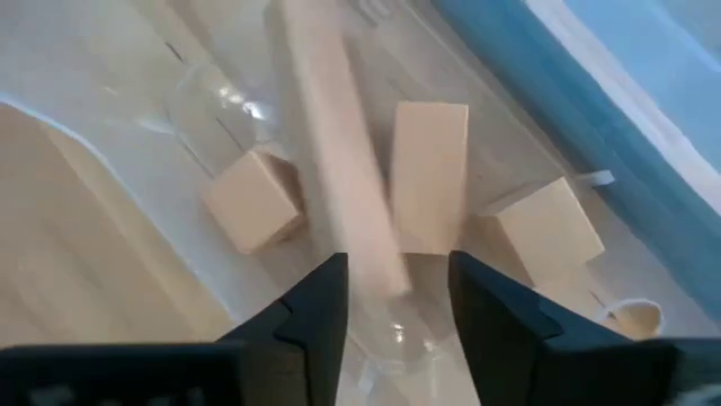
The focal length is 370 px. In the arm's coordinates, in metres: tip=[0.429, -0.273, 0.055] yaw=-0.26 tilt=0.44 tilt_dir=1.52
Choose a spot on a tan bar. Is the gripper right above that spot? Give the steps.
Tan bar: pixel (339, 169)
Where the gripper would land: (402, 258)
Gap right in the image ≈ -0.025 m
Gap up in the image ≈ 0.035 m
Image right, in the arm's axes = (cos(yaw), sin(yaw)) = (cos(-0.26), sin(-0.26)) = (0.966, -0.257)
Image up, in the arm's axes = (-sin(yaw), cos(yaw)) = (0.257, 0.966)
Move = gap right · image right + gap up · image up = -0.025 · (0.966, -0.257) + 0.035 · (0.257, 0.966) = (-0.015, 0.040) m
Goal = tip + move = (0.429, -0.273) + (-0.015, 0.040) = (0.414, -0.233) m
Distance to move = √((-0.015)² + 0.040²) = 0.043 m
Lined up (within 0.02 m)? 0.043 ≥ 0.02, so no
